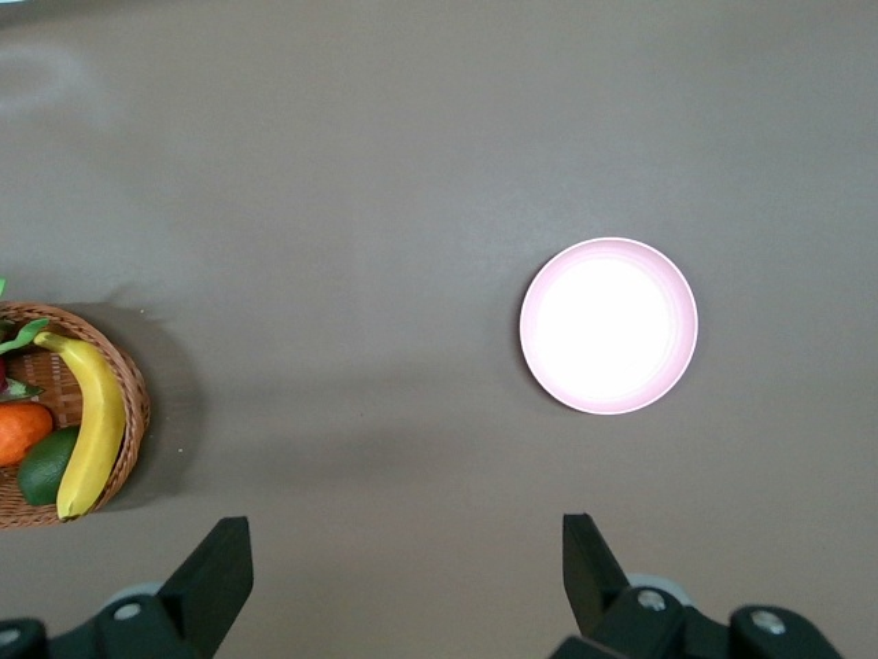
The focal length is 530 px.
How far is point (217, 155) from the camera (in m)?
0.607
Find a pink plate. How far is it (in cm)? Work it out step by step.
Location: (608, 309)
Edges: (520, 326), (697, 326)
Size in the image = 697 - 520 = 177 px
Real size ≈ 19.8 cm
Distance = focal length · real size / size in the image = 530 · 19.8 / 177 = 59.3 cm
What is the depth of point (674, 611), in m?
0.100
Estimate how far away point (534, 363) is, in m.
0.598
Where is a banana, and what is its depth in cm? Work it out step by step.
Location: (102, 429)
Edges: (73, 339), (96, 500)
Size in the image = √((96 - 73)² + (500 - 339)²) = 163 px
Real size ≈ 17.2 cm
Distance = focal length · real size / size in the image = 530 · 17.2 / 163 = 55.9 cm
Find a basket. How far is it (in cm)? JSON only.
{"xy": [37, 367], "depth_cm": 61.7}
